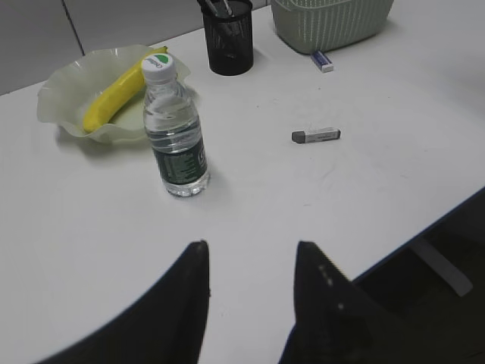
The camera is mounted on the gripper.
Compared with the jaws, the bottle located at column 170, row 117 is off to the left.
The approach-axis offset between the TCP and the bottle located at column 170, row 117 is 26.2 cm.
